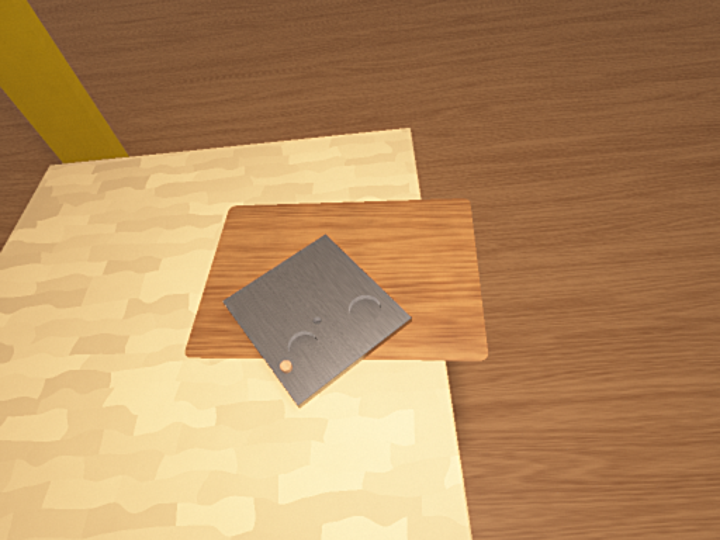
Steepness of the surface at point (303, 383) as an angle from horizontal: 0°
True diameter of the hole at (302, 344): 4cm
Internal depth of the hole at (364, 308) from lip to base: 1cm
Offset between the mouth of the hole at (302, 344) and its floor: 1cm
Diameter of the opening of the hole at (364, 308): 4cm
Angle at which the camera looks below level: 54°
